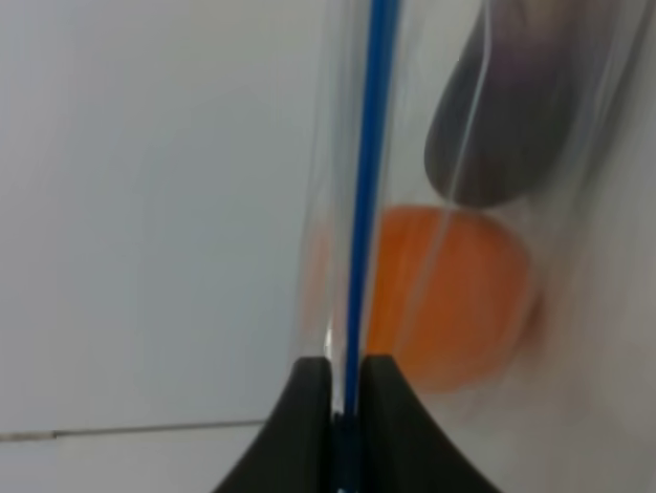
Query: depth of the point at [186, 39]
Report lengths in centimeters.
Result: 40.6
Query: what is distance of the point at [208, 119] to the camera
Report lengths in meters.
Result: 0.413
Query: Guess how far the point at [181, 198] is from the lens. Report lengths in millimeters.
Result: 415
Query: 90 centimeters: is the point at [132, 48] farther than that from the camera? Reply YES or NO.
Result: NO
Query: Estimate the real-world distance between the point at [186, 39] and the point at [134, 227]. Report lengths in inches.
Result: 4.9
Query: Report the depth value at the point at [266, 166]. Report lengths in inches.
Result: 16.6
